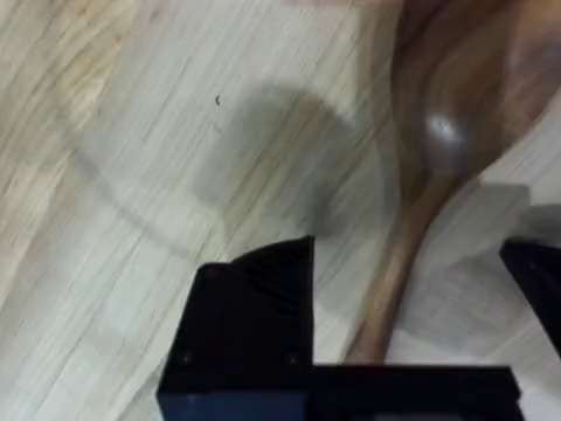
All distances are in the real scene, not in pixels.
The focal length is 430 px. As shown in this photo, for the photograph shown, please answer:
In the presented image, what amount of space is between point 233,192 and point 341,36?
0.279 ft

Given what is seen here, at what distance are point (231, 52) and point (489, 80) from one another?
104 millimetres

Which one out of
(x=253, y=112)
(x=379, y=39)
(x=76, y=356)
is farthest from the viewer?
(x=76, y=356)

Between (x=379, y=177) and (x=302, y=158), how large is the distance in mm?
36

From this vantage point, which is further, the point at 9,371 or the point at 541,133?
the point at 9,371

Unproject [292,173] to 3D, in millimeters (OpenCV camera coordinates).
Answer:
(6, -17, 197)

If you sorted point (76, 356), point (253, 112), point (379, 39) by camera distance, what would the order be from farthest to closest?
1. point (76, 356)
2. point (253, 112)
3. point (379, 39)

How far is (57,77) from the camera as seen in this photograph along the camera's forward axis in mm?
193

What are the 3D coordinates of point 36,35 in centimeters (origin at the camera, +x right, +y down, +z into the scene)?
(-10.1, -7.3, 18.6)

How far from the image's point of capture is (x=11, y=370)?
280 millimetres

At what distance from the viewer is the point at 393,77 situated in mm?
163

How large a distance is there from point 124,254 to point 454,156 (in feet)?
0.560

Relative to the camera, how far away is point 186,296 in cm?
23.7

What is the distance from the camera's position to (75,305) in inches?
9.83

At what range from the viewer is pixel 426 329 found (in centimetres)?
22.6

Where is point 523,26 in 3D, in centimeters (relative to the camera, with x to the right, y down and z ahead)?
(9.0, -6.8, 15.2)

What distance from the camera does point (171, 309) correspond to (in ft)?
0.795

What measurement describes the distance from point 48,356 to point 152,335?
0.233ft

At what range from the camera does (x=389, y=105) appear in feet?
0.584

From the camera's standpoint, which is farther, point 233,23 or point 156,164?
point 156,164

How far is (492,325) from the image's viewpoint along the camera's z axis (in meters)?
0.220
